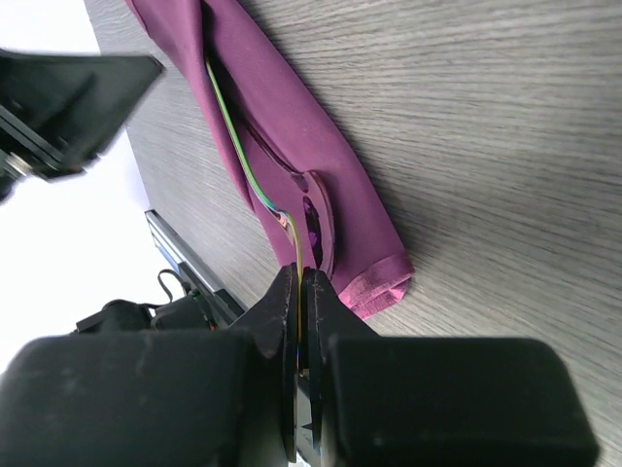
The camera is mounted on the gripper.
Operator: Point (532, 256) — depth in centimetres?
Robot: 11.0 cm
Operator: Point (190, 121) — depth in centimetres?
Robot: 32.3 cm
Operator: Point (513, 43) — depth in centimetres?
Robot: 9.4 cm
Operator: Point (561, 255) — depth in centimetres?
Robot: 10.3 cm
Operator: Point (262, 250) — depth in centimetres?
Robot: 28.7 cm
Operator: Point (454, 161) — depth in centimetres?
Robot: 12.1 cm
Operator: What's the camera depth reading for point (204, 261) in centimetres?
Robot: 45.9 cm
